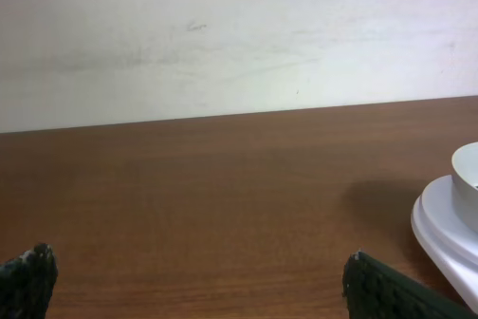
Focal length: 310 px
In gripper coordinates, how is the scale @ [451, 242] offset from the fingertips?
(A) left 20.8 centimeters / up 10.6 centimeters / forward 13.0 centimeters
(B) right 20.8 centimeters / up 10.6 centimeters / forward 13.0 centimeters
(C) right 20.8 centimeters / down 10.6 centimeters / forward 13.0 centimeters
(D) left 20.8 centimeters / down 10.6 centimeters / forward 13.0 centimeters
(C)
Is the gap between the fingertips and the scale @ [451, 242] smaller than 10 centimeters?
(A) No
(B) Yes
(A)
